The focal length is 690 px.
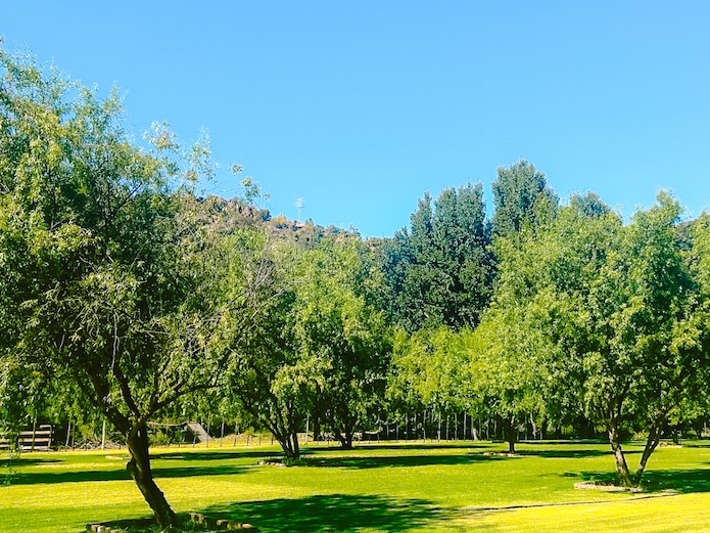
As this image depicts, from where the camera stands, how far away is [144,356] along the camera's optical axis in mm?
17356

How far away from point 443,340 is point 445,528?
47.4 m

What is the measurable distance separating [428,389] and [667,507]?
3683cm

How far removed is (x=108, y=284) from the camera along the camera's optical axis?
14.6 metres

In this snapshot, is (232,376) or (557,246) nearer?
(232,376)

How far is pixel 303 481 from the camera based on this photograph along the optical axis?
1229 inches

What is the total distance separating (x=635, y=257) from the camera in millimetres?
26444

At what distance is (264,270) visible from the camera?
18836 mm

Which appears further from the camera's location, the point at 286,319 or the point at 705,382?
the point at 286,319

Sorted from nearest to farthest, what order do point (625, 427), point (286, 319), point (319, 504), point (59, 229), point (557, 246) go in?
point (59, 229)
point (319, 504)
point (557, 246)
point (625, 427)
point (286, 319)

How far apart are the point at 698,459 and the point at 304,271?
29129 millimetres

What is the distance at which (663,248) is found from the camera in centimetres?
2633

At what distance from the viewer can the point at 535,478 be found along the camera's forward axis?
31.3 metres

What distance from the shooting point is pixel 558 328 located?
26094 mm

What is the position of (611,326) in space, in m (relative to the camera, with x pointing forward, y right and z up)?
(24.95, 9.50, -2.23)

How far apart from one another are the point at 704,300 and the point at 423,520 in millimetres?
14983

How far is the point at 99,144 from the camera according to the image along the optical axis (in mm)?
16660

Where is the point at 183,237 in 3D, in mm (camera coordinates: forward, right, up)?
(17211, -4107, 672)

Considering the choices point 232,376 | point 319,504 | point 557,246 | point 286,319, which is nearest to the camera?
point 232,376

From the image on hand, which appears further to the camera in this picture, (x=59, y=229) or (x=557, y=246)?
(x=557, y=246)

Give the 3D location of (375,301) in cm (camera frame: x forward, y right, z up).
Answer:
(5900, 179, -298)

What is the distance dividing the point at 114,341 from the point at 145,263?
2157mm

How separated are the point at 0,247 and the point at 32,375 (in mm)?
3406
